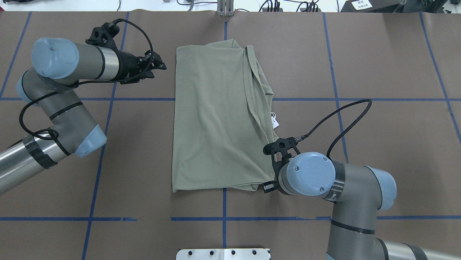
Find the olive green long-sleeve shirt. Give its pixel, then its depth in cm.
(222, 96), 88.9 cm
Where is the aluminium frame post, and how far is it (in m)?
(224, 8), 0.992 m
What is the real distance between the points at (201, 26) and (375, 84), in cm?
70.3
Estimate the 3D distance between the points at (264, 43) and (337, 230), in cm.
74.1
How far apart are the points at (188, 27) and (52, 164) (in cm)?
70.6
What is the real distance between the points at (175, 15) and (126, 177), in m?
0.665
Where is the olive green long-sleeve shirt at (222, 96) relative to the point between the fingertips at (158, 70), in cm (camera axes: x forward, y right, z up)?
11.6, 19.3, -6.3
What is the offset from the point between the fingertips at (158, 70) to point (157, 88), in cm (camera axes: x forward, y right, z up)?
13.5, -4.2, -3.1
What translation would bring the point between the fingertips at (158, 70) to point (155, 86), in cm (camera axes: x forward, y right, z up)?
14.1, -5.4, -2.2
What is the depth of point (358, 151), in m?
0.834
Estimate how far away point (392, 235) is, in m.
0.746
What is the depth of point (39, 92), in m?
0.531
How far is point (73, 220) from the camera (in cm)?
74.8
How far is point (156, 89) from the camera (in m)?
0.907
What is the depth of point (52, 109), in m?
0.542
